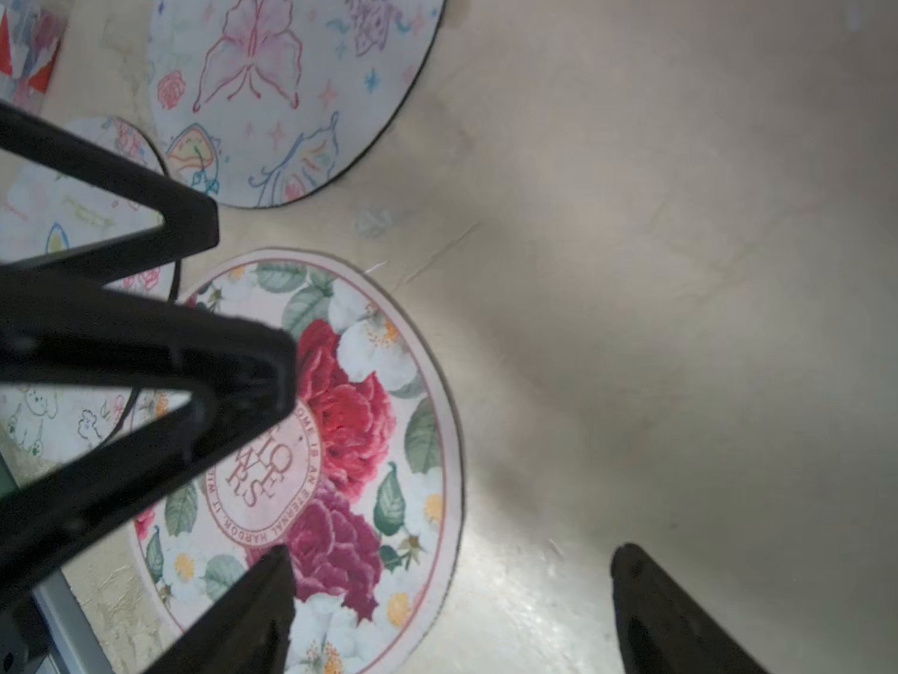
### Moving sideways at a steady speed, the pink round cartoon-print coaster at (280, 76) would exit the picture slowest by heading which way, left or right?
Right

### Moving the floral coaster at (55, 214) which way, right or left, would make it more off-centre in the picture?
Left

